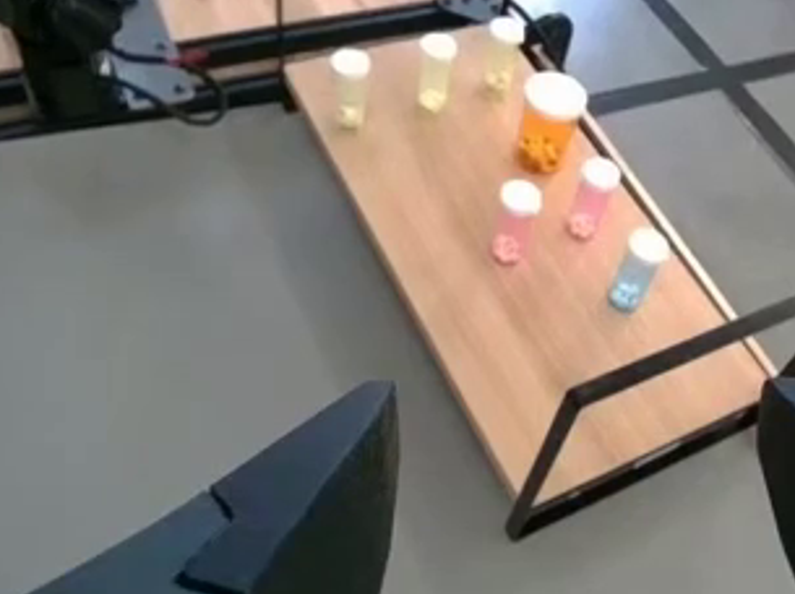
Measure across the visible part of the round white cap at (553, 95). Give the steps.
Physical size ~ 4.4 cm
Edge pixels: (524, 88), (584, 103)
Size in the image = sqrt((584 - 524)**2 + (103 - 88)**2) = 62 px
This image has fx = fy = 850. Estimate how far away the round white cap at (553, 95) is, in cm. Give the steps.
Distance = focal length * physical size / size in the image = 850 * 4.4 / 62 = 60.3 cm
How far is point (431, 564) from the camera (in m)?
0.505
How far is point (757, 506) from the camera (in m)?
0.564
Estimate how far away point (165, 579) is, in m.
0.061
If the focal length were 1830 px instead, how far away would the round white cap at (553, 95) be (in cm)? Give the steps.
Distance = focal length * physical size / size in the image = 1830 * 4.4 / 62 = 129.9 cm
